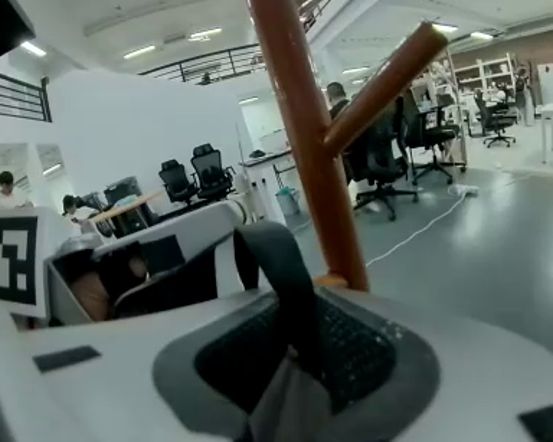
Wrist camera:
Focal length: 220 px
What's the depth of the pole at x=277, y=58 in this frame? 109 mm.
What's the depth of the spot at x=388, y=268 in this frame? 1264 mm.
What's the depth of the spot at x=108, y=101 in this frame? 3410 mm.
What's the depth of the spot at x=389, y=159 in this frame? 1561 mm.
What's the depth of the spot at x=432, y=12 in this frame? 2051 mm.
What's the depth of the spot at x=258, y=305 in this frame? 91 mm.
